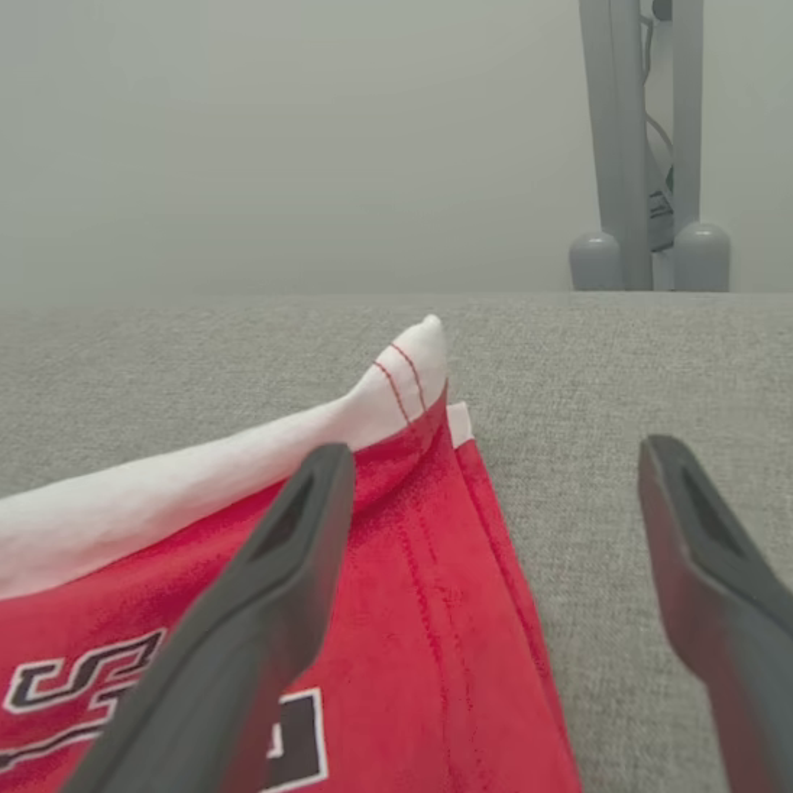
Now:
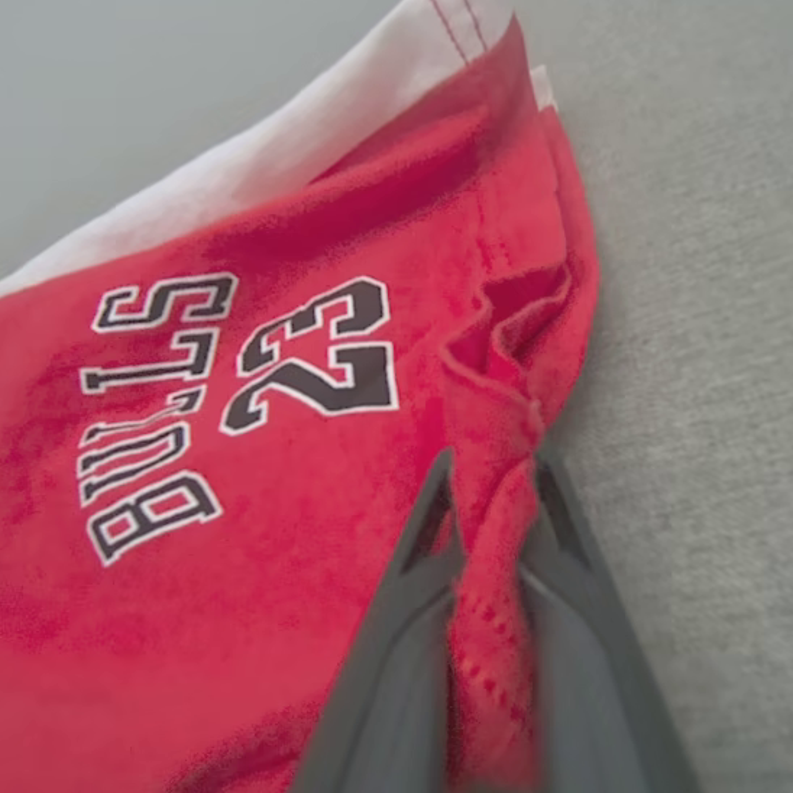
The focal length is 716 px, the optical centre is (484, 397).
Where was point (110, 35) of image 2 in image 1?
[226, 71]
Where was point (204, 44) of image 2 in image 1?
[326, 119]
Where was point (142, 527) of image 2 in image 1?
out of view
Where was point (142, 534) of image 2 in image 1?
out of view
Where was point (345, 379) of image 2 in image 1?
moved
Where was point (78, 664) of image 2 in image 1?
out of view
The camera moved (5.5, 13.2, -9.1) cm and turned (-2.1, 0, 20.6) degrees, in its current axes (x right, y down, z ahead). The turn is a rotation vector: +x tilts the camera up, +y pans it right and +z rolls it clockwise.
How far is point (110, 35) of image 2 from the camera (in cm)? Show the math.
In image 1: (226, 71)
Lens distortion: small
Without the rotation = (226, 71) rotated by (2.1, 0, -20.6) degrees = (118, 154)
Shift in y = 154 − 35 = 119 px
Pixels from centre = 154 − 397 = -243 px
Depth = (focal length × move down − pixels from centre × move ahead) ÷ shift = (716 × 13.2 − (-243) × (-9.1)) ÷ 119 = (9451.2 − 2211.3) ÷ 119 = 7239.9 ÷ 119 = 60.8 cm
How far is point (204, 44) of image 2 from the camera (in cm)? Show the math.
In image 1: (326, 119)
Lens distortion: small
Without the rotation = (326, 119) rotated by (2.1, 0, -20.6) degrees = (230, 164)
Shift in y = 164 − 44 = 120 px
Pixels from centre = 164 − 397 = -233 px
Depth = (focal length × move down − pixels from centre × move ahead) ÷ shift = (716 × 13.2 − (-233) × (-9.1)) ÷ 120 = (9451.2 − 2120.3) ÷ 120 = 7330.9 ÷ 120 = 61.1 cm
